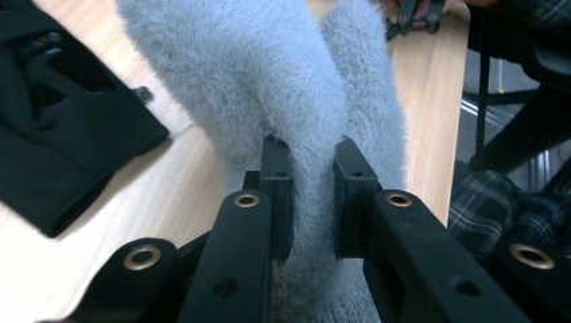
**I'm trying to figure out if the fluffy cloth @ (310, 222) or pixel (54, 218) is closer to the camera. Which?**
The fluffy cloth @ (310, 222)

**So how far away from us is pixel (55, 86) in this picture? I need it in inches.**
Approximately 7.1 inches

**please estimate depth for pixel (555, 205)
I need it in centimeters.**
Approximately 33.5 centimeters

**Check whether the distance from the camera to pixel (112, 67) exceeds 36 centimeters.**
No

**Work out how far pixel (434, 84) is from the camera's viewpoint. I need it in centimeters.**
Approximately 28.4 centimeters

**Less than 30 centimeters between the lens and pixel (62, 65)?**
Yes

